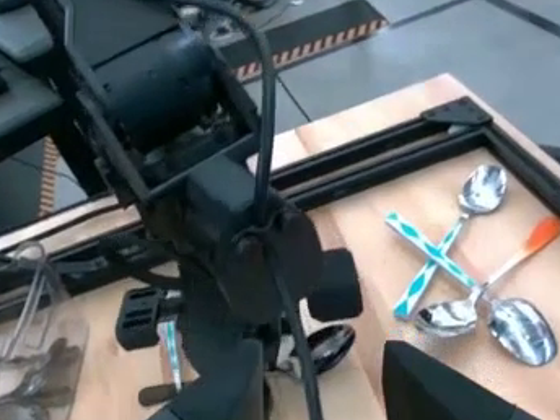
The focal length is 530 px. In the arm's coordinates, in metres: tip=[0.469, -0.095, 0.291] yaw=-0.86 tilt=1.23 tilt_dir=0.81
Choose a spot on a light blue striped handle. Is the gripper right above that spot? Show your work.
Light blue striped handle: pixel (393, 220)
Spot straight below the gripper: below the image
Offset right in the image ≈ 0.042 m
Offset up in the image ≈ 0.363 m
Image right, in the arm's axes = (cos(yaw), sin(yaw)) = (cos(-0.86), sin(-0.86)) = (0.652, -0.758)
Image up, in the arm's axes = (-sin(yaw), cos(yaw)) = (0.758, 0.652)
Move = offset right × image right + offset up × image up = 0.042 × (0.652, -0.758) + 0.363 × (0.758, 0.652) = (0.303, 0.205) m
Goal = tip + move = (0.469, -0.095) + (0.303, 0.205) = (0.772, 0.110) m
Distance to move = √(0.303² + 0.205²) = 0.366 m
Lined up (within 0.02 m)? 0.366 ≥ 0.02, so no
